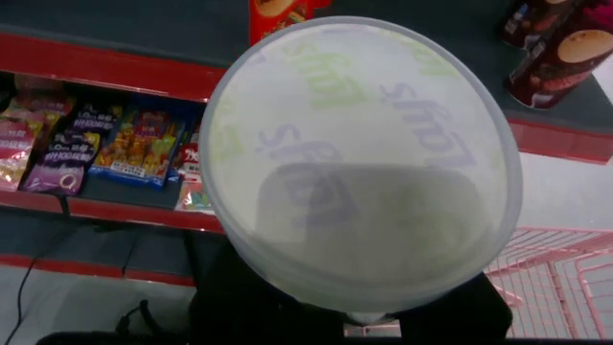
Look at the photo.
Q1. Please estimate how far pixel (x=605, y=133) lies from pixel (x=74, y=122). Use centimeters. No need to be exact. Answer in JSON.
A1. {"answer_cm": 102}

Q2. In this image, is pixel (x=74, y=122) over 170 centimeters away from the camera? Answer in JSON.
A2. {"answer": false}

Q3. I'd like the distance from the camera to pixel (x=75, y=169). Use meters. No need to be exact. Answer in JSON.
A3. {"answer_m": 0.70}

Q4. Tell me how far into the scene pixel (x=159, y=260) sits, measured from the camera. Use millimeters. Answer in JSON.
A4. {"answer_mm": 1015}

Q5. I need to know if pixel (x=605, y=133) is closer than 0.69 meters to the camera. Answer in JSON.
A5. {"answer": true}

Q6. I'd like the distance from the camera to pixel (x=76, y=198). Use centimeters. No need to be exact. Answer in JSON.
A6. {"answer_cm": 68}

